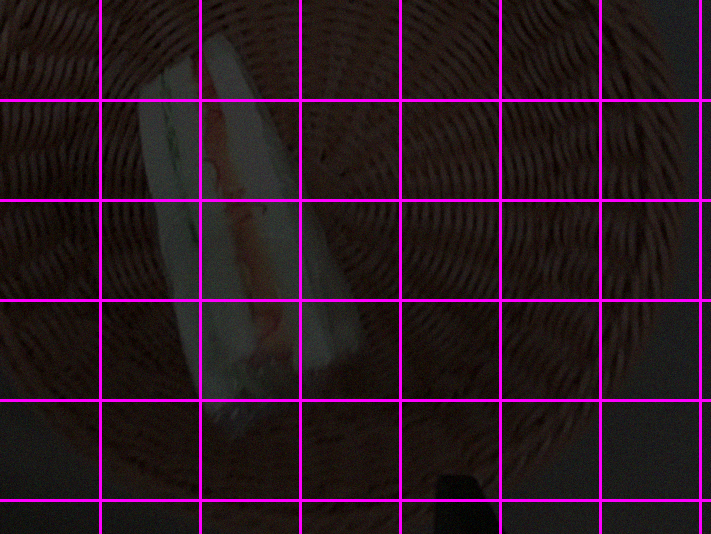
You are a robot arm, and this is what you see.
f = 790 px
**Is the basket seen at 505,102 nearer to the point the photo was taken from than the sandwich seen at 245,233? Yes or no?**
no

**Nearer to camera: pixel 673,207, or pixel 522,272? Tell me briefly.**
That's pixel 673,207.

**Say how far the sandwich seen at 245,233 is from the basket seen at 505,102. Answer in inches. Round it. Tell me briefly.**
~5 inches

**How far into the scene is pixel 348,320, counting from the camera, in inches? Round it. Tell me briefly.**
It's about 11 inches away.

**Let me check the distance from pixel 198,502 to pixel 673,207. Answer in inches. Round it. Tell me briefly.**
Straight line: 9 inches.

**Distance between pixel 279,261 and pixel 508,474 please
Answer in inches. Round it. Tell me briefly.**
That's roughly 6 inches.

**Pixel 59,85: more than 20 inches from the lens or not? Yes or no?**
no

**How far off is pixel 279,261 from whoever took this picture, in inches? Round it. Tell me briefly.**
That's 10 inches.

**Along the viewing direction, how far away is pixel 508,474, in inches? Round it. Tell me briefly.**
14 inches or so.

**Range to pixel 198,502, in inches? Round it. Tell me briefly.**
Depth: 14 inches.

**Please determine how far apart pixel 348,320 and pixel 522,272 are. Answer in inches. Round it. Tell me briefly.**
About 4 inches apart.

